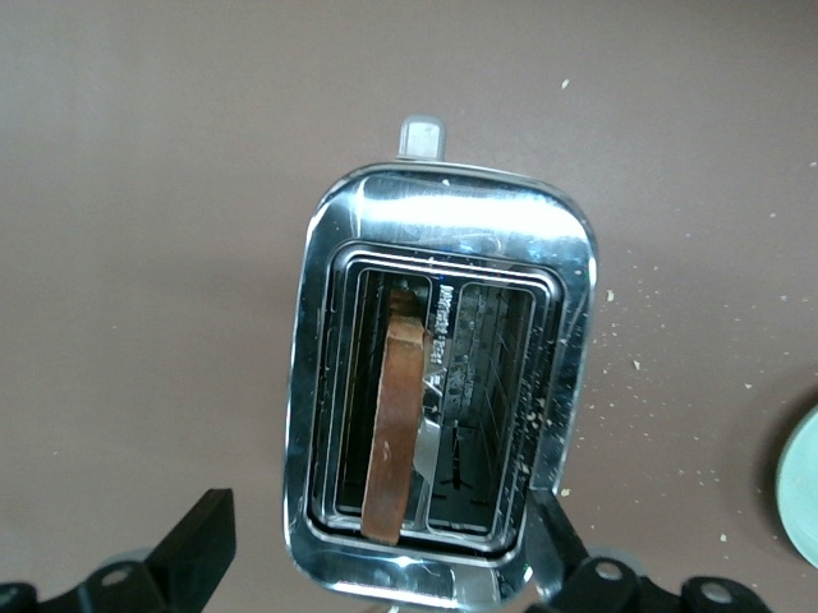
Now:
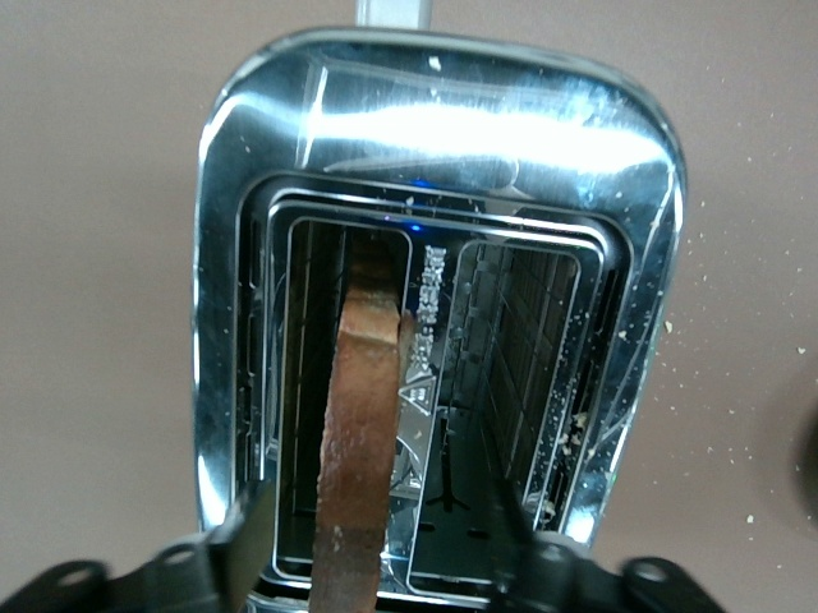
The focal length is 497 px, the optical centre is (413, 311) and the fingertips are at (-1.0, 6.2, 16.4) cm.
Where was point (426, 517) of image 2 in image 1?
[439, 491]
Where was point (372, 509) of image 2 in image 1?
[407, 437]
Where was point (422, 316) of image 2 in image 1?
[438, 328]
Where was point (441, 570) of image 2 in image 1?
[451, 519]
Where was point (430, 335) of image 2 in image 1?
[443, 341]
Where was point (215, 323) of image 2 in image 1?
[309, 333]
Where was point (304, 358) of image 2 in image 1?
[360, 361]
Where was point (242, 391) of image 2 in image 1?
[321, 379]
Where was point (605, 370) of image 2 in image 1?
[554, 365]
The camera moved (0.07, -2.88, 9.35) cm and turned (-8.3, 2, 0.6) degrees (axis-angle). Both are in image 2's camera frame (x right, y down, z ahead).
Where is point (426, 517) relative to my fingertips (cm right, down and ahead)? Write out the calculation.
In image 1: (439, 491)
Lens distortion: small
With the camera's turn undone = (439, 491) rotated by (8.3, -2, -0.6) degrees = (422, 413)
Shift in y = 413 - 517 = -104 px
Pixels from centre = 413 - 311 = 102 px
Depth = (focal length * move down - pixels from centre * move ahead) / shift = (497 * (-2.88) - 102 * 9.35) / (-104) = (-1431.36 - 953.7) / (-104) = -2385.06 / (-104) = 22.9 cm
Right of the camera = (x - centre x) * depth / focal length = (426 - 413) * 22.9 / 497 = 0.6 cm
Down from the camera = (y - centre y) * depth / focal length = (517 - 311) * 22.9 / 497 = 9.5 cm
From the fingertips = (right, down, depth) - fingertips = (0.6, 9.5, 22.9) - (-1.0, 6.2, 16.4) = (1.6, 3.3, 6.5) cm
Is that point where the fingertips would close? no
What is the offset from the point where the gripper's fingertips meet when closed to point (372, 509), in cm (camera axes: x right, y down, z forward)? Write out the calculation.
In image 1: (407, 437)
Lens distortion: small
With the camera's turn undone = (407, 437) rotated by (8.3, -2, -0.6) degrees = (391, 363)
Shift in y = 363 - 509 = -146 px
Pixels from centre = 363 - 311 = 52 px
Depth = (focal length * move down - pixels from centre * move ahead) / shift = (497 * (-2.88) - 52 * 9.35) / (-146) = (-1431.36 - 486.2) / (-146) = -1917.56 / (-146) = 13.1 cm
Right of the camera = (x - centre x) * depth / focal length = (372 - 413) * 13.1 / 497 = -1.1 cm
Down from the camera = (y - centre y) * depth / focal length = (509 - 311) * 13.1 / 497 = 5.2 cm
From the fingertips = (right, down, depth) - fingertips = (-1.1, 5.2, 13.1) - (-1.0, 6.2, 16.4) = (-0.1, -1.0, -3.3) cm
Is that point where the fingertips would close? maybe
